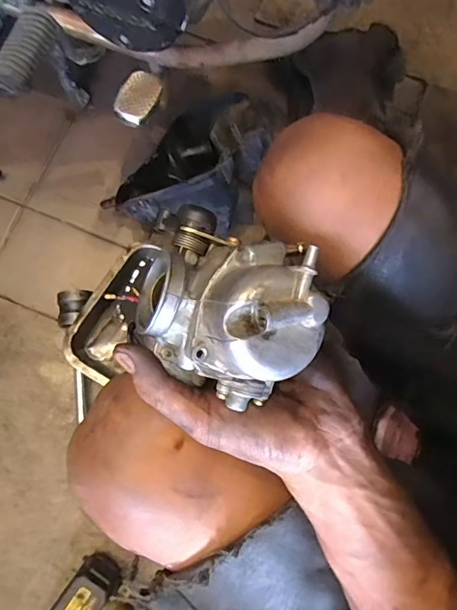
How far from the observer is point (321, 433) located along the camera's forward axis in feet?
0.811

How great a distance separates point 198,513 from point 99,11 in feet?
1.558

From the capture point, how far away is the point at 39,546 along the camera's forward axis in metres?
0.653

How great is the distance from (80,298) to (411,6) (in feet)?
2.665

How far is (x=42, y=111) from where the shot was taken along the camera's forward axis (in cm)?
81.9

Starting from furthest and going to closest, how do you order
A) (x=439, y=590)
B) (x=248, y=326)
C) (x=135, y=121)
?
(x=135, y=121), (x=439, y=590), (x=248, y=326)

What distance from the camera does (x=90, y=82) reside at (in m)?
0.779

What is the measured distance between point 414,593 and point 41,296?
2.101 ft

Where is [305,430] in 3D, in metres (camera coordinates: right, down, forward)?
(0.041, 0.066, 0.243)

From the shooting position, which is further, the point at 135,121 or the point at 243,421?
the point at 135,121

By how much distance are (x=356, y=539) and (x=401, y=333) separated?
0.503ft

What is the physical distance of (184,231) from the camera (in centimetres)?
23.3

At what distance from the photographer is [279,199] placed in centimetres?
30.7

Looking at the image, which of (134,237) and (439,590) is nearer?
(439,590)

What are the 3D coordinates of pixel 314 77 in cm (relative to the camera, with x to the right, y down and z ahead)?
(14.0, -37.0, 74.9)

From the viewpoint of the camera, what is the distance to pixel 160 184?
69.9 cm

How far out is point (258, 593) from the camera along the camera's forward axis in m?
0.293

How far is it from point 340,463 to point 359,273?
133 millimetres

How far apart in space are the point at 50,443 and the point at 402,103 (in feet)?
2.632

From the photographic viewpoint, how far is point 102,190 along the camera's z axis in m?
0.763

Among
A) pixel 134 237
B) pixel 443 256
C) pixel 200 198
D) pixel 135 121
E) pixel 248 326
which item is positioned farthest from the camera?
pixel 134 237

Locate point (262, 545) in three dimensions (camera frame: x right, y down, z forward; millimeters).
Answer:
(21, 146, 280)
